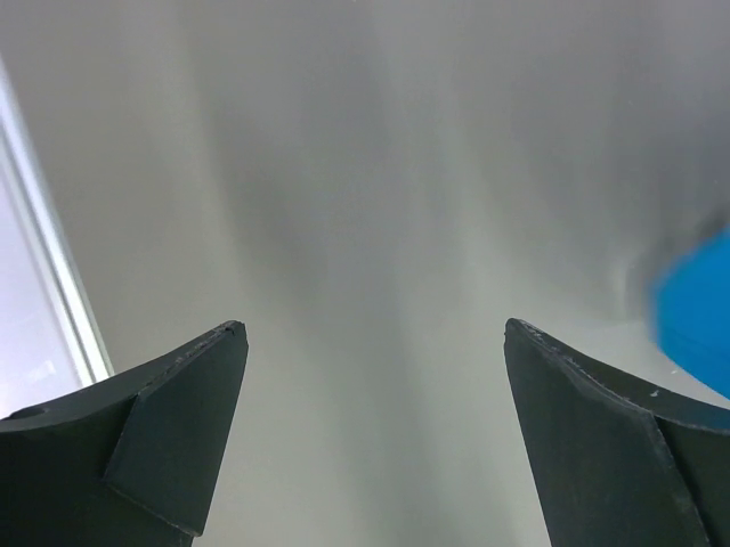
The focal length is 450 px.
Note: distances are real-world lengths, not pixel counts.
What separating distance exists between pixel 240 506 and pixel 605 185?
363 millimetres

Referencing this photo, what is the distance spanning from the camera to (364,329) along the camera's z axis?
321 mm

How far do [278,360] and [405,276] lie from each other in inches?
4.44

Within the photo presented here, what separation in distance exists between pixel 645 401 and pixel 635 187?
10.18 inches

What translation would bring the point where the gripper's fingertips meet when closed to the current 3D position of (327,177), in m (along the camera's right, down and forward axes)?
(-0.030, -0.085, 0.152)

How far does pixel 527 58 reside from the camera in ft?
0.91

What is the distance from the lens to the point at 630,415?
0.246 feet

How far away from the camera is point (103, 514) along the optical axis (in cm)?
7.3

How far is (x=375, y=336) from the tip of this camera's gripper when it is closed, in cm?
17.4

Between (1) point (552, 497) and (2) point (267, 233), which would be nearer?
(1) point (552, 497)

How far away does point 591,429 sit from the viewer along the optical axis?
0.09 meters

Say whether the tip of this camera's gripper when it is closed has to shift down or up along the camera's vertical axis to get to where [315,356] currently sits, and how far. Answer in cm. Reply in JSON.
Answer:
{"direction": "down", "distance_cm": 4.1}

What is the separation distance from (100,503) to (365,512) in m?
0.32

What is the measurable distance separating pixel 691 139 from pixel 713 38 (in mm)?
59

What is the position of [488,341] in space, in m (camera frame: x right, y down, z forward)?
(0.084, 0.048, 0.318)

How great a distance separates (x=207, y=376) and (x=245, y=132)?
0.730 feet

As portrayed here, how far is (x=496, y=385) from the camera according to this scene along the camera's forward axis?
1.065ft

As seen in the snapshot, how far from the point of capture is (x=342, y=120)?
0.29 meters

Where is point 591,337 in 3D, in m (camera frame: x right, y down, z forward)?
(0.156, 0.045, 0.313)

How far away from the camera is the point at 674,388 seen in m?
0.32

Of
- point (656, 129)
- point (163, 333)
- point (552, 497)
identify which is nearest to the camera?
point (552, 497)

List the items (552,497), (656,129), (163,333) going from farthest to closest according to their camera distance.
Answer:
1. (163,333)
2. (656,129)
3. (552,497)

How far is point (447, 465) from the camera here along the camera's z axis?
34.0 centimetres

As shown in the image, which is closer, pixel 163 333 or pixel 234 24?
pixel 234 24

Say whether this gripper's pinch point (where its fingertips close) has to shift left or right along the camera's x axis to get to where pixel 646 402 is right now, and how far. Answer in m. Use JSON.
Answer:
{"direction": "right", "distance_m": 0.048}

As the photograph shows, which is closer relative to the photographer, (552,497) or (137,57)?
(552,497)

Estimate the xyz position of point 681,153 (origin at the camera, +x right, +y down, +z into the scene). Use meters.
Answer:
(0.201, -0.078, 0.285)
